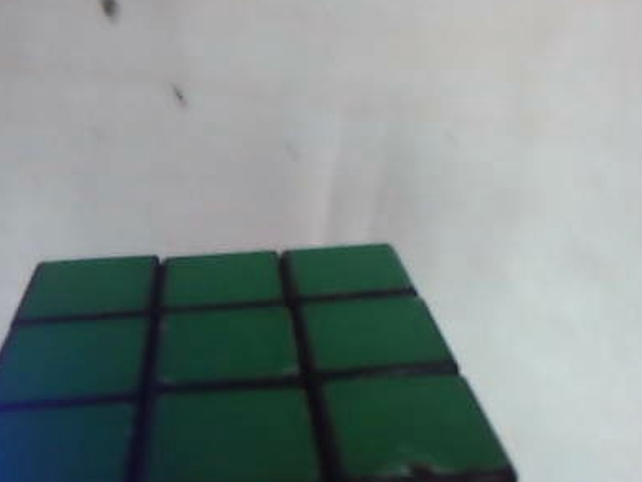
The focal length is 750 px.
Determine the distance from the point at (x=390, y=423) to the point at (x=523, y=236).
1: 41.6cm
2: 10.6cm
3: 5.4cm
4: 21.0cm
2

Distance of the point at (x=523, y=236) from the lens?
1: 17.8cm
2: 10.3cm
1

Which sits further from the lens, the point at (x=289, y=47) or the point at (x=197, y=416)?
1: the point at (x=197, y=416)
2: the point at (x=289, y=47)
2

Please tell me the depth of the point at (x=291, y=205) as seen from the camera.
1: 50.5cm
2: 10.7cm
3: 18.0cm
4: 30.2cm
3

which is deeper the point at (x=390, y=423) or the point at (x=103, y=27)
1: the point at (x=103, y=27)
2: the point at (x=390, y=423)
1

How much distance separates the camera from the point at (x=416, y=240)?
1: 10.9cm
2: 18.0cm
2

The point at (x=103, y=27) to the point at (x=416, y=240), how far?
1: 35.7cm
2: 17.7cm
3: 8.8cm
3

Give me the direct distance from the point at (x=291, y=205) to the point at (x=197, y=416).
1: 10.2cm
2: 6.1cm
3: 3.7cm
1

